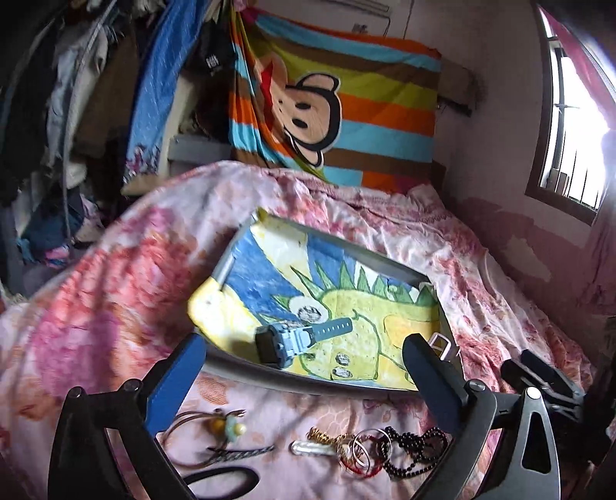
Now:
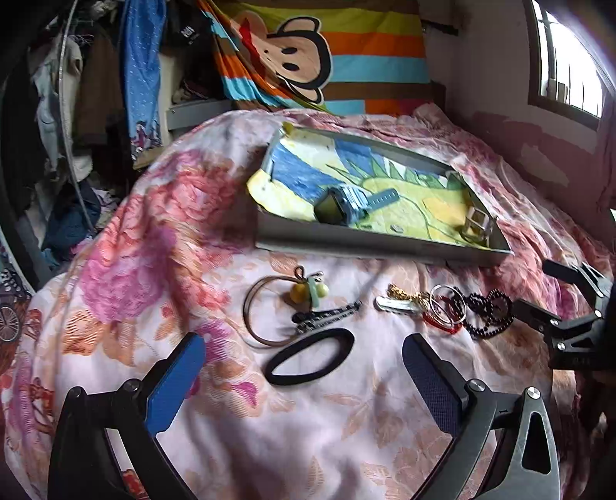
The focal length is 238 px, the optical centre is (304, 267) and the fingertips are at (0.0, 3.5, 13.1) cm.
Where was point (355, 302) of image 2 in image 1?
[269, 446]
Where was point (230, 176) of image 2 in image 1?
[189, 262]
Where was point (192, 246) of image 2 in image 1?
[132, 346]
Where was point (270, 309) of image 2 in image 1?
[190, 435]
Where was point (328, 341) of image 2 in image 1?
[236, 474]
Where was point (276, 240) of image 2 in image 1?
[211, 360]
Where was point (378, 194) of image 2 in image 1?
[331, 320]
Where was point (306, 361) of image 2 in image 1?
[214, 486]
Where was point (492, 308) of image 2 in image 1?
[423, 447]
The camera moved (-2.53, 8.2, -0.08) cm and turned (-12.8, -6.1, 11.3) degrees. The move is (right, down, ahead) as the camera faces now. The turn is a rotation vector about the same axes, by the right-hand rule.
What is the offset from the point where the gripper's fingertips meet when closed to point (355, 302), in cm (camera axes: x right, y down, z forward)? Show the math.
In image 1: (269, 446)
Lens distortion: too large to triangulate
Depth by eye ≈ 18.4 cm
Right of the camera ≈ 4.1 cm
Down from the camera ≈ 2.7 cm
From the fingertips = (right, down, depth) − fingertips = (4.1, 2.7, 18.4) − (0.0, 3.5, 13.1) = (4.1, -0.8, 5.3) cm
Would closing now pinch that exact spot? no
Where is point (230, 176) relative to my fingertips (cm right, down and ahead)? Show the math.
In image 1: (189, 262)
Lens distortion: too large to triangulate
Depth by eye ≈ 30.7 cm
Right of the camera ≈ -10.4 cm
Down from the camera ≈ -13.0 cm
From the fingertips = (right, down, depth) − fingertips = (-10.4, -13.0, 30.7) − (0.0, 3.5, 13.1) = (-10.4, -16.5, 17.6) cm
Would closing now pinch that exact spot? no
